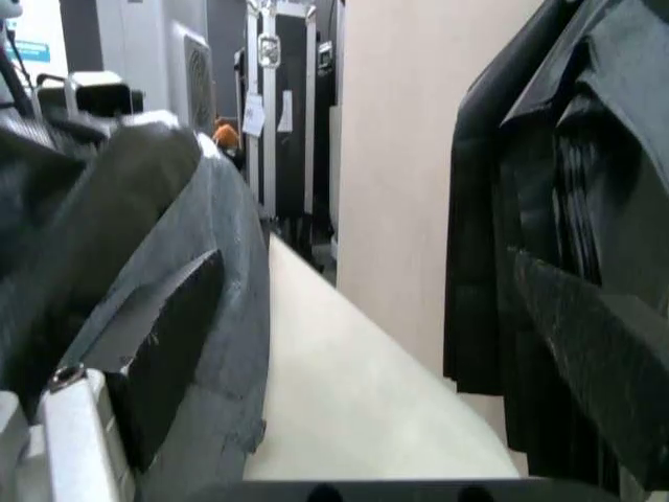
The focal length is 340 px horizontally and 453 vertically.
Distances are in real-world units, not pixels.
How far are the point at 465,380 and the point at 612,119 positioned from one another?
256 millimetres

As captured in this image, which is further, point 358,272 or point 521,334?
point 358,272

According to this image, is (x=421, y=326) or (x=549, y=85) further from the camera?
(x=421, y=326)

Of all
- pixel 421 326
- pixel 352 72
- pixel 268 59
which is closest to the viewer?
pixel 421 326

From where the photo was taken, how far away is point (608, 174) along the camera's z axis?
9.58 inches

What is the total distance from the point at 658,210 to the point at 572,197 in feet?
0.215

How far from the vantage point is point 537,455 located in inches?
12.57

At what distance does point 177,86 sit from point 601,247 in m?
1.539

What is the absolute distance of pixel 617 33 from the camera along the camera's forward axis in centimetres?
23.3

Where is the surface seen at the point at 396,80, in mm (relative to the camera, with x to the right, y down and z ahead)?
(128, -238, 620)

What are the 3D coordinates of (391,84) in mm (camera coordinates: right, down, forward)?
(121, -237, 634)

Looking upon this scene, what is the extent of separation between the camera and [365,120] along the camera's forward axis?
0.731 meters

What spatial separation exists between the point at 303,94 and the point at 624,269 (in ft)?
3.546

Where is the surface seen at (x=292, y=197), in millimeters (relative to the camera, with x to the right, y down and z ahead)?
(-130, -155, 1261)

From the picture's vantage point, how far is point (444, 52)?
507 mm

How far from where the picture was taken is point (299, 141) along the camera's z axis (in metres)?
1.222

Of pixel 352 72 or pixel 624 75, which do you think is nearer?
pixel 624 75

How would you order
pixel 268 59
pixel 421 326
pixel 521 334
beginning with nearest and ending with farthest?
1. pixel 521 334
2. pixel 421 326
3. pixel 268 59

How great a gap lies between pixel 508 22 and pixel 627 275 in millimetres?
272

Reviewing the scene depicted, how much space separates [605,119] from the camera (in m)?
0.238

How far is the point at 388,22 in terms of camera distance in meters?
0.635

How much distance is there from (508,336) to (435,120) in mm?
300

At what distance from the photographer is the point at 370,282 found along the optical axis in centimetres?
74.3
